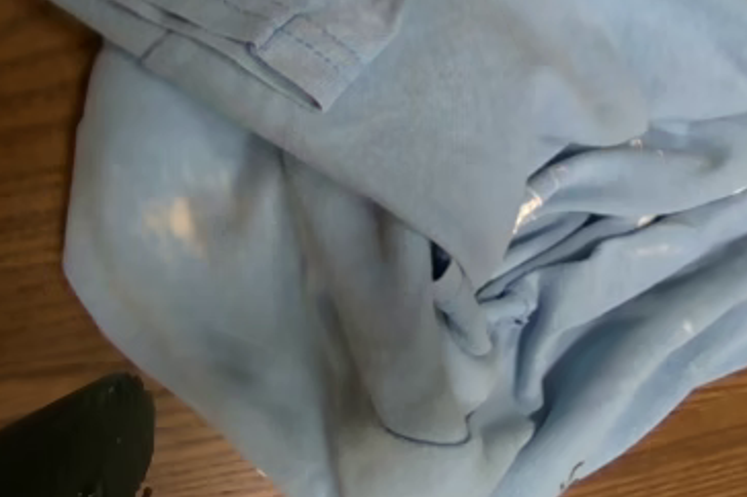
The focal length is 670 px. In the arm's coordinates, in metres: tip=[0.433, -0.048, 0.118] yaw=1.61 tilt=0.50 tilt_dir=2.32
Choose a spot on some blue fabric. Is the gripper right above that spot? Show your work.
Blue fabric: pixel (700, 128)
Spot straight below the gripper: (328, 244)
Gap right in the image ≈ 0.150 m
Gap up in the image ≈ 0.030 m
Image right, in the arm's axes = (cos(yaw), sin(yaw)) = (cos(1.61), sin(1.61)) = (-0.039, 0.999)
Image up, in the arm's axes = (-sin(yaw), cos(yaw)) = (-0.999, -0.039)
Move = gap right × image right + gap up × image up = 0.150 × (-0.039, 0.999) + 0.030 × (-0.999, -0.039) = (-0.036, 0.149) m
New position = tip + move = (0.433, -0.048) + (-0.036, 0.149) = (0.397, 0.101) m
Distance to move = √((-0.036)² + 0.149²) = 0.153 m
Lined up (within 0.02 m)? 0.153 ≥ 0.02, so no
